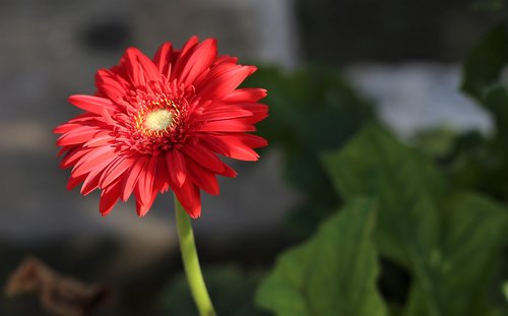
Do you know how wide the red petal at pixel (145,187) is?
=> 0.9 cm.
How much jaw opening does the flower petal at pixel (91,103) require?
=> 0.7 cm.
